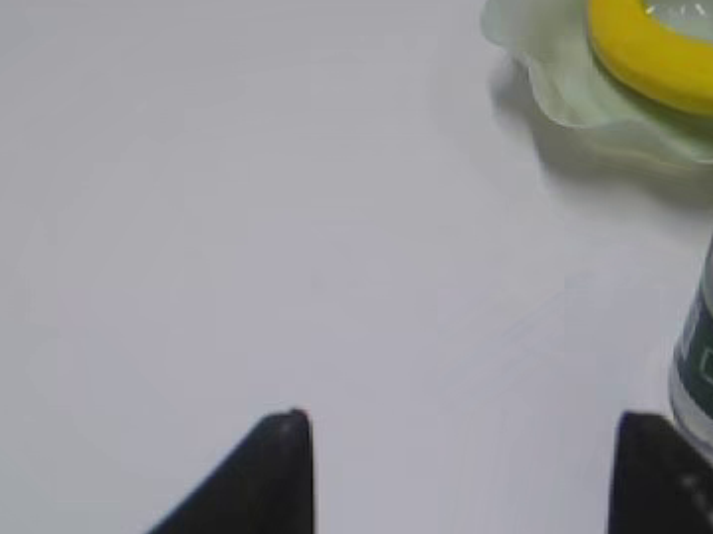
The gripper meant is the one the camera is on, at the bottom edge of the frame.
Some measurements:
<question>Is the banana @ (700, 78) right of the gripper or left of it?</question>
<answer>right</answer>
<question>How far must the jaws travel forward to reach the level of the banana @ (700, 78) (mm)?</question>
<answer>380 millimetres</answer>
